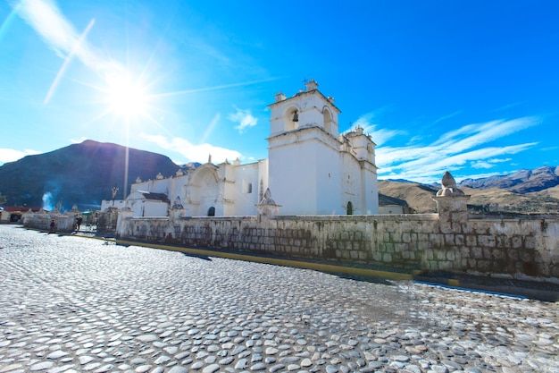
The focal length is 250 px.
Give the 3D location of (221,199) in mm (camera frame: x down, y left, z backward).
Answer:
(1289, 5628, -23672)

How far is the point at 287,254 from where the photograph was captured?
9.40 metres

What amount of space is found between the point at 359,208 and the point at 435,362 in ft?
72.7

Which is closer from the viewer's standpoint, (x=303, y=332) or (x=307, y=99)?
(x=303, y=332)

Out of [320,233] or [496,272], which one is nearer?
[496,272]

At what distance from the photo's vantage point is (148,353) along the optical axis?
2.50 m

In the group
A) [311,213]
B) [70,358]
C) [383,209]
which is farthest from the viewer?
[383,209]

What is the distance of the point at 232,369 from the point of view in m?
2.26

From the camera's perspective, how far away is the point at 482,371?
7.69ft

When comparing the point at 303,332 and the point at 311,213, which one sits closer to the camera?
the point at 303,332

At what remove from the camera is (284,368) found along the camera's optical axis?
2.31m

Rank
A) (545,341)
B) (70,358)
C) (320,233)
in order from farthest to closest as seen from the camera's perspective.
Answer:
1. (320,233)
2. (545,341)
3. (70,358)

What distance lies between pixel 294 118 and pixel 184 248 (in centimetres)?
1206

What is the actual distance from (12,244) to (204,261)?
1164cm

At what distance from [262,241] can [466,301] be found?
22.9 feet

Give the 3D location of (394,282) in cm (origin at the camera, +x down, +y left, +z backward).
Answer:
(232, -279, -598)

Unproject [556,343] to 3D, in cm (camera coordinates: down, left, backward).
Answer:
(186, -328, -291)

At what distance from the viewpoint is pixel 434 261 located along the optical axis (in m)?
6.61

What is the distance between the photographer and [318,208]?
15898mm

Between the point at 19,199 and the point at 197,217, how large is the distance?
103m

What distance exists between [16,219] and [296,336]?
62801 millimetres

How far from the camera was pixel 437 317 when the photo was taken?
3707mm

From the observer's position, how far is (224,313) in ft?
11.9
